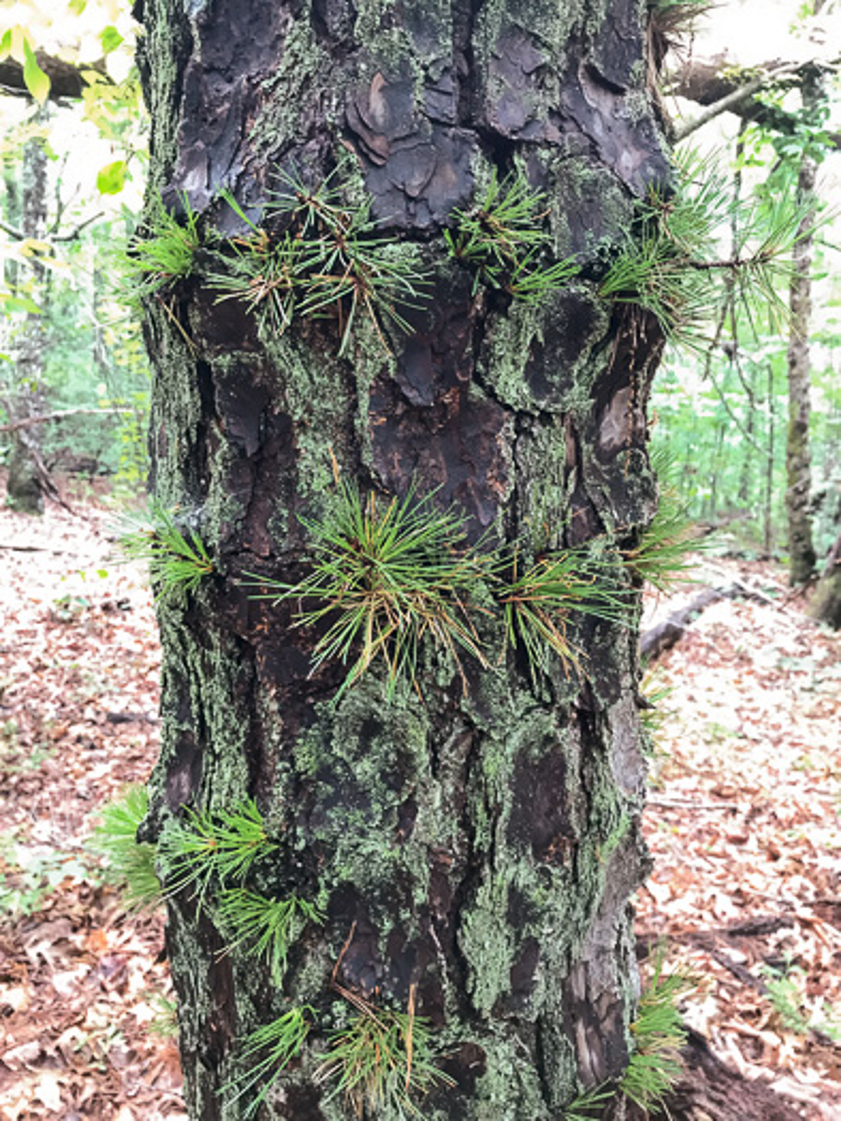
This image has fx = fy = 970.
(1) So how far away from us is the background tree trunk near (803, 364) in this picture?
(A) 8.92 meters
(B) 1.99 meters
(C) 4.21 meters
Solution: (C)
